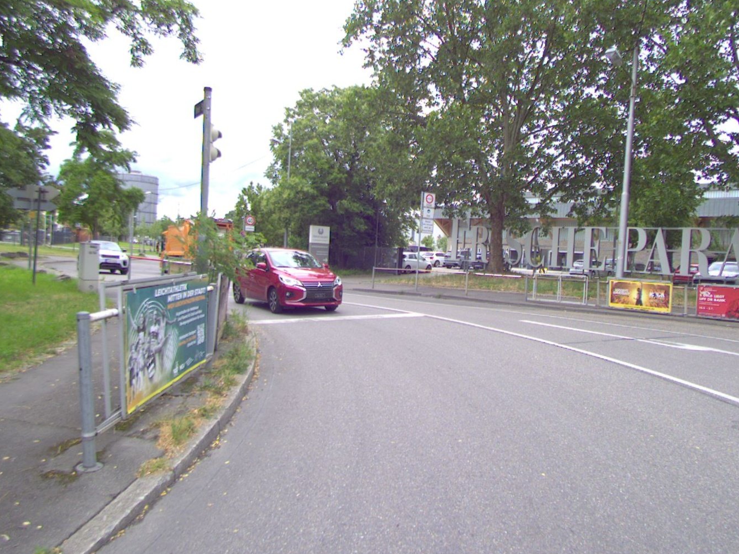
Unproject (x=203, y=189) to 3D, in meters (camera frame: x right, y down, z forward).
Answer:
(-2.36, -1.19, 7.76)

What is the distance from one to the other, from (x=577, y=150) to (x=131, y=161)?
160 ft

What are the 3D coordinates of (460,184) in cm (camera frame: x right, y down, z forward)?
(395, -388, 2379)

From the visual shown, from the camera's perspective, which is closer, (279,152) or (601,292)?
(601,292)

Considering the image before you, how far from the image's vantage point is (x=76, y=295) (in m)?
11.1

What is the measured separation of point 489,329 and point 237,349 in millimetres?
5346

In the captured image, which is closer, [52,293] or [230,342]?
[230,342]

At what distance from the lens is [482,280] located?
25903 millimetres

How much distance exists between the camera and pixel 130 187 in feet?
196

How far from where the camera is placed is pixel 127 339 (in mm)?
3925

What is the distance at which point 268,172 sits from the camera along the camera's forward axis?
40474 millimetres

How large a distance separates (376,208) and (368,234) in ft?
11.0

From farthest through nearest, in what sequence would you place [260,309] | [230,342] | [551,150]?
[551,150] > [260,309] > [230,342]

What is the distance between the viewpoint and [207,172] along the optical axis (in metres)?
7.81

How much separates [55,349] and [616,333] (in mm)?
9215

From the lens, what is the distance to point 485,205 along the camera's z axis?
28083 mm

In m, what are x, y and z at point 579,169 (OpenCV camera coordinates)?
(10.97, -5.40, 28.77)

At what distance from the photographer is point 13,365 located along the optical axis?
18.5 ft

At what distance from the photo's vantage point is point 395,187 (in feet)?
83.0

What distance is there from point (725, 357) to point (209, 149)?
813 centimetres

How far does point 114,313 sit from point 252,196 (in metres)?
46.0

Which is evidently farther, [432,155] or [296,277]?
[432,155]

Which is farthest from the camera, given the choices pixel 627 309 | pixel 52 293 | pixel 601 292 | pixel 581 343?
pixel 601 292
